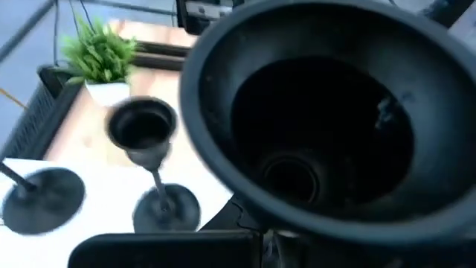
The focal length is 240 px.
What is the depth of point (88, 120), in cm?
46.7
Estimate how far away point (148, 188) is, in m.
0.266
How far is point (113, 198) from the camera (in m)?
0.255
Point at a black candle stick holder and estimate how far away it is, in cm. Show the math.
Pixel: (45, 197)
Opposite edges: (42, 170), (42, 232)
Size in the image = 232 - 170 = 62 px
True size: about 6.5 cm
Distance = focal length * true size / size in the image = 240 * 6.5 / 62 = 25.2 cm
